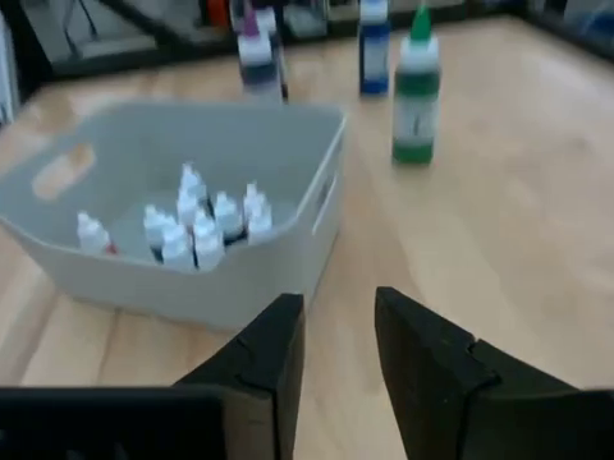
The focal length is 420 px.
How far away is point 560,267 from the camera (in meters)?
0.248

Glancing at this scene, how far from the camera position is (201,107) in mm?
300

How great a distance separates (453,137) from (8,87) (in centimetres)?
57.2

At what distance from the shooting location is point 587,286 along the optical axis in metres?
0.235

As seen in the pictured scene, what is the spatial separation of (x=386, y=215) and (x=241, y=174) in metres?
0.117

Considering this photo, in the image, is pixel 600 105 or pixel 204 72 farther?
pixel 204 72

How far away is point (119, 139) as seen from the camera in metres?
0.323

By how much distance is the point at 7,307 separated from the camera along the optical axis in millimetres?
268

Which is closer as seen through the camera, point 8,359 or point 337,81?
point 8,359

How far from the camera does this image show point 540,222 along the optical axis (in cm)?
27.9

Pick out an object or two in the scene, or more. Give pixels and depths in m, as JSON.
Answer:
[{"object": "bin", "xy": [311, 211], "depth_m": 0.210}]

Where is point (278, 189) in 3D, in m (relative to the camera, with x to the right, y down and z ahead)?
(-0.023, -0.031, 0.324)

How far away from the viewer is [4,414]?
34 millimetres

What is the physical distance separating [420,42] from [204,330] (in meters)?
0.243

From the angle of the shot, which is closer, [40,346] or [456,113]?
[40,346]

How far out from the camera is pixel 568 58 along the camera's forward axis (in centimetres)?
48.2

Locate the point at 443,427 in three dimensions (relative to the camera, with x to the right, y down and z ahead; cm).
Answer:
(2.3, 3.3, 6.9)

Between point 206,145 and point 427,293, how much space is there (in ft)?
0.642
